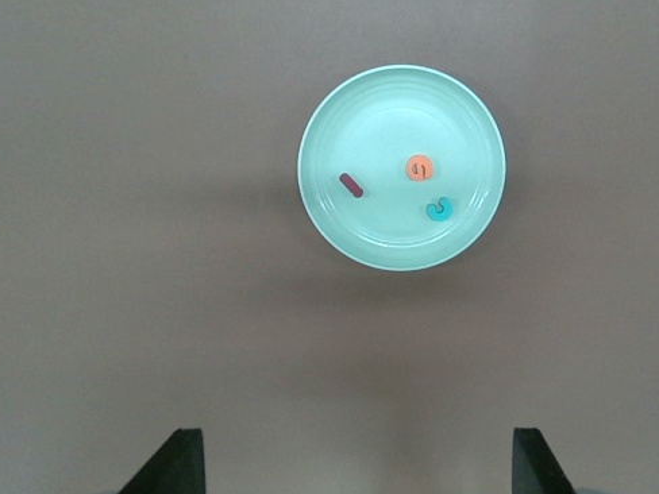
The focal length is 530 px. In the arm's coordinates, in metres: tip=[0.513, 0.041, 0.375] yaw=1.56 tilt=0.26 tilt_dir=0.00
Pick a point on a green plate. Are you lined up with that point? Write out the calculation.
Green plate: at (403, 158)
Going straight down, the gripper lands at: (380, 176)
Error right in the picture ≈ 0.024 m
Error up in the picture ≈ 0.016 m
Picture right, in the arm's axes = (cos(yaw), sin(yaw)) = (cos(1.56), sin(1.56)) = (0.011, 1.000)
Picture up, in the arm's axes = (-sin(yaw), cos(yaw)) = (-1.000, 0.011)
Move = error right * picture right + error up * picture up = 0.024 * (0.011, 1.000) + 0.016 * (-1.000, 0.011) = (-0.016, 0.024) m
Goal = tip + move = (0.513, 0.041) + (-0.016, 0.024) = (0.497, 0.065) m
Distance to move = sqrt((-0.016)^2 + 0.024^2) = 0.029 m
Lined up (within 0.02 m)? 0.029 >= 0.02, so no
